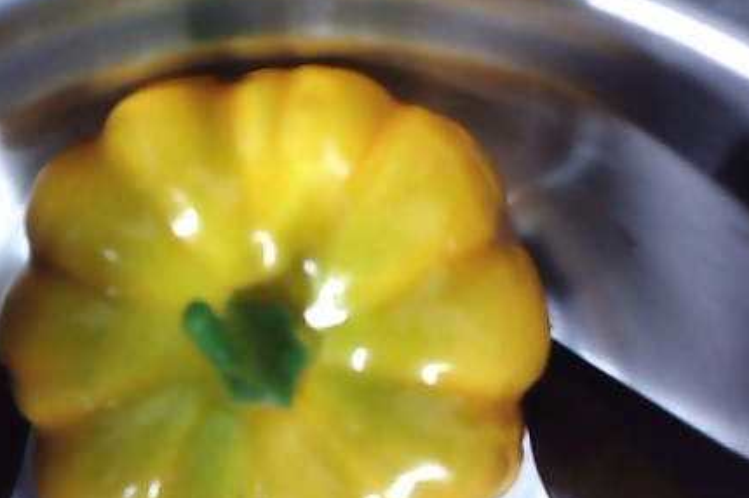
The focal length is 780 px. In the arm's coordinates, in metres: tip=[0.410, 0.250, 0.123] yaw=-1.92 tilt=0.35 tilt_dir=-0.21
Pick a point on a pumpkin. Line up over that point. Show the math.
Pumpkin: at (270, 333)
Going straight down, the gripper lands at: (281, 360)
Error right in the picture ≈ 0.000 m
Error up in the picture ≈ 0.013 m
Picture right, in the arm's axes = (cos(yaw), sin(yaw)) = (cos(-1.92), sin(-1.92)) = (-0.342, -0.940)
Picture up, in the arm's axes = (-sin(yaw), cos(yaw)) = (0.940, -0.342)
Move = error right * picture right + error up * picture up = 0.000 * (-0.342, -0.940) + 0.013 * (0.940, -0.342) = (0.012, -0.004) m
Target = tip + move = (0.410, 0.250) + (0.012, -0.004) = (0.422, 0.246) m
Distance to move = sqrt(0.012^2 + (-0.004)^2) = 0.013 m
Lined up to begin with (within 0.02 m)? 0.013 < 0.02, so yes
